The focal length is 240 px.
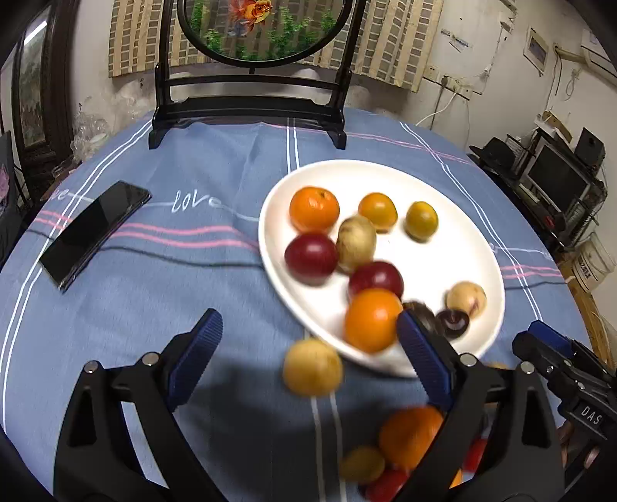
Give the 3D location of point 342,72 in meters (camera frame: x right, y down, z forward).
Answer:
(0.063, -0.320, 0.352)

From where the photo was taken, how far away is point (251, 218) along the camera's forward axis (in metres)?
0.232

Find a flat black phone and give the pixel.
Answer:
(94,231)

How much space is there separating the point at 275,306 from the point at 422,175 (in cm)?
33.8

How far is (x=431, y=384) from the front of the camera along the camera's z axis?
6.9 centimetres

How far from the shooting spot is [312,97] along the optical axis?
921mm

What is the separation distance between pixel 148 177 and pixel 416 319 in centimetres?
32.6

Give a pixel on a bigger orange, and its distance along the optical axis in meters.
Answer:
(372, 319), 0.120 meters

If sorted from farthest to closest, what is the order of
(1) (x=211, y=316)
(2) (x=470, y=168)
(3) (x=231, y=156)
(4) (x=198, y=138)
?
(2) (x=470, y=168) → (4) (x=198, y=138) → (3) (x=231, y=156) → (1) (x=211, y=316)

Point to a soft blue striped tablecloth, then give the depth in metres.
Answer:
(201, 278), 0.175 metres

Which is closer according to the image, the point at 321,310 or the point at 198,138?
the point at 321,310

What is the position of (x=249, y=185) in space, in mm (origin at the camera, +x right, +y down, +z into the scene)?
(-69, -68, 264)

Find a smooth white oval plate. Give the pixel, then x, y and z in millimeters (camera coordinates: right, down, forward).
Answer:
(455,247), at (175, 3, 244)

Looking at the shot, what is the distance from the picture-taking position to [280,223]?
0.676ft

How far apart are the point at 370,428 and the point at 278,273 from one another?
0.125 meters

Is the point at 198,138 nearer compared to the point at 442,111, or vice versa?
the point at 198,138

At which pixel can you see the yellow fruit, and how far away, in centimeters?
[312, 367], 11.6 centimeters

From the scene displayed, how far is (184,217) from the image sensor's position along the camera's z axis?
0.696 ft

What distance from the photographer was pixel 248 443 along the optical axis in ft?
0.331

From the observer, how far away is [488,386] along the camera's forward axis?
4.9cm

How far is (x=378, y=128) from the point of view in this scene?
48.5cm

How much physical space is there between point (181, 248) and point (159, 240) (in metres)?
0.028
